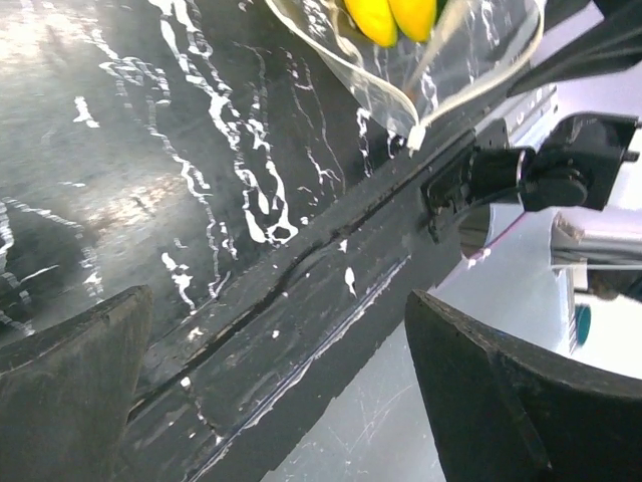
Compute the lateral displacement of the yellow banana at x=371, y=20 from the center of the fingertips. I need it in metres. right by 0.069
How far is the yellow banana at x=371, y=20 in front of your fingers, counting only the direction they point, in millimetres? 257
